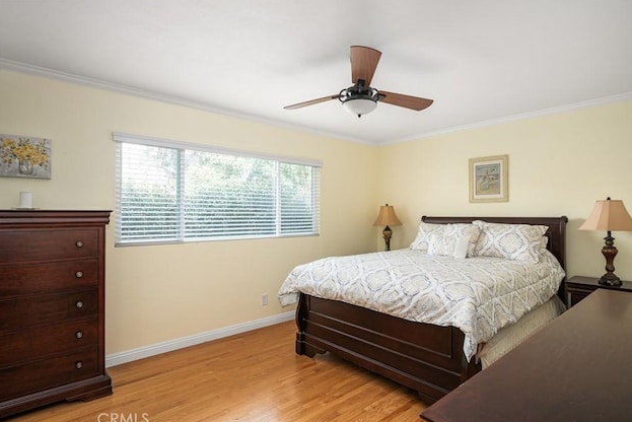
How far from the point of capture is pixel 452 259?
3.41 meters

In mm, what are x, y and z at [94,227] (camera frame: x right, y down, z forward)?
(-1596, 121, 2499)

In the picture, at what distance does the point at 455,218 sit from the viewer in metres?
4.32

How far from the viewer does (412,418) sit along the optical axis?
2187mm

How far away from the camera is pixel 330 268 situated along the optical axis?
9.93ft

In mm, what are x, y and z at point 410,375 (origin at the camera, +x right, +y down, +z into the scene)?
(663, 1156, 2409)

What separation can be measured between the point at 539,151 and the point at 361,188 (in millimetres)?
2261

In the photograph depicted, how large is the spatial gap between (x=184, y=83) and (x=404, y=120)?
2439mm

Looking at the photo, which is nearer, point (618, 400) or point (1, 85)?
point (618, 400)

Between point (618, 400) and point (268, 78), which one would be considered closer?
point (618, 400)

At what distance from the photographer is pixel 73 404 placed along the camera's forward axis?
7.75ft

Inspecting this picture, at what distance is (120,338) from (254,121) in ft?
8.28

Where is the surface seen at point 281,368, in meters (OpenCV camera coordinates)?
(-0.29, 1.33, 2.90)

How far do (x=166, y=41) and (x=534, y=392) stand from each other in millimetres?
2550

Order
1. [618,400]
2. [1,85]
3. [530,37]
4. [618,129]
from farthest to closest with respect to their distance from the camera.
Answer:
1. [618,129]
2. [1,85]
3. [530,37]
4. [618,400]

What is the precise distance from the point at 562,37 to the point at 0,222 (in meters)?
3.68

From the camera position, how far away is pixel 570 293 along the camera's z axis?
10.4ft

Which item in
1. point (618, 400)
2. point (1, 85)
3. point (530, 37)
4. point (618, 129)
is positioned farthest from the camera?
point (618, 129)

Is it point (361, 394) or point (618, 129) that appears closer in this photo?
point (361, 394)

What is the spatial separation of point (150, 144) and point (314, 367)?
2.48 metres

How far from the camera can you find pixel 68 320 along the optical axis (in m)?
2.40

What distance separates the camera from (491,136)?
13.5 ft

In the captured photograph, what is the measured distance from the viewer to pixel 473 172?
168 inches
